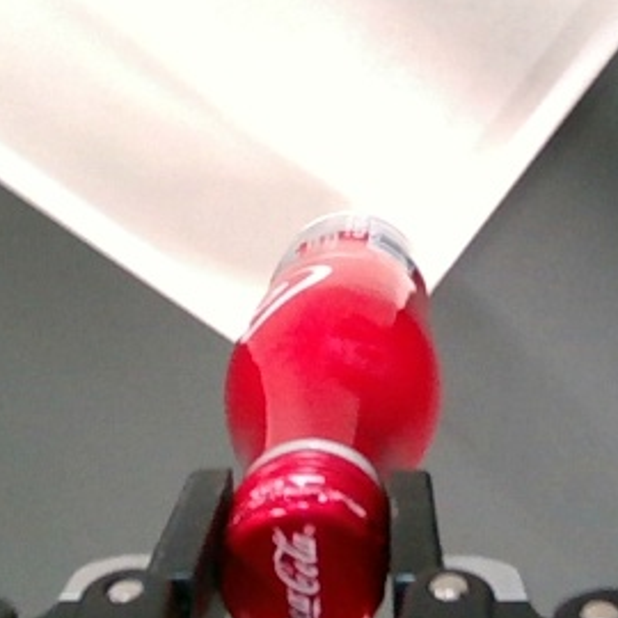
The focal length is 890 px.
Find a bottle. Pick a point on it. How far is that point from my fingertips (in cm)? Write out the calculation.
Where the fingertips would meet: pixel (298, 519), depth ≈ 15.5 cm
Bottle: pixel (335, 369), depth ≈ 16.9 cm
Forward = object depth - fingertip depth = 16.9 - 15.5 = 1.4 cm
Right of the fingertips ≈ 0.6 cm
Down from the fingertips ≈ -2.4 cm
Distance = √(forward² + right² + down²) = √(1.4² + 0.6² + (-2.4)²) = 2.8 cm
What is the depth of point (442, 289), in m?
0.370
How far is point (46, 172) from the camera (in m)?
0.361
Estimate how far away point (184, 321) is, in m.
0.375
